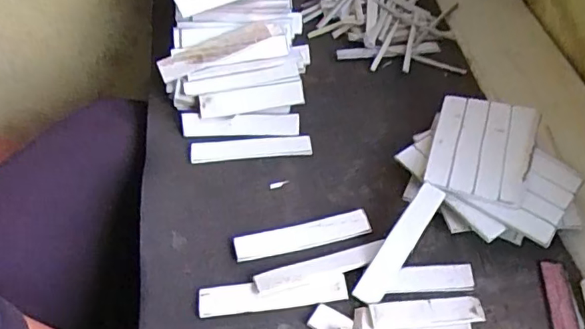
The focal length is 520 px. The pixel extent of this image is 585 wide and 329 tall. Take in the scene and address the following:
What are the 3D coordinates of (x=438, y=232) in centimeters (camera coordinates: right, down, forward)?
(11.9, 5.6, 41.5)

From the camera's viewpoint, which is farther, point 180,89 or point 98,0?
point 98,0

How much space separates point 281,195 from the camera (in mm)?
442

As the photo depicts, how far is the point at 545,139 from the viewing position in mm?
435

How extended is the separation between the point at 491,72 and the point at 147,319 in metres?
0.412

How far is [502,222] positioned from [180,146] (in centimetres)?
28.6

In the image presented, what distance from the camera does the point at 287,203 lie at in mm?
435

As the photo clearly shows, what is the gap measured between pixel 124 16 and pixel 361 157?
43.3 cm

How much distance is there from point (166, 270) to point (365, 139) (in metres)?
0.210

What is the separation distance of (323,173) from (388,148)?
6.5 cm

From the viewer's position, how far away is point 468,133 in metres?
0.438

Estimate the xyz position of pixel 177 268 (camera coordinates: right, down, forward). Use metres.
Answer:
(-0.087, 0.079, 0.401)

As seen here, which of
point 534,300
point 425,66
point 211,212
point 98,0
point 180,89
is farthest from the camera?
point 98,0

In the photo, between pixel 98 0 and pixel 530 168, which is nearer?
pixel 530 168

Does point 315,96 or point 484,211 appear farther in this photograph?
point 315,96

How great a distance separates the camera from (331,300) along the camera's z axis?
38.1 cm

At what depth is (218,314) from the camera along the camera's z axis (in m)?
0.379

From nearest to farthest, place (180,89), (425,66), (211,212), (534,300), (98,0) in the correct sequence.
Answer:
(534,300) < (211,212) < (180,89) < (425,66) < (98,0)

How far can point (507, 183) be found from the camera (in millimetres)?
404

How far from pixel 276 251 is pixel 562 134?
0.952 ft

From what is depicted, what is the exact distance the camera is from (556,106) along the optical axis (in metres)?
0.506

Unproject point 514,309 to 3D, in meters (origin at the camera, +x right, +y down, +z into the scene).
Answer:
(0.165, 0.108, 0.377)

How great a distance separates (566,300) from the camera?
37.5cm
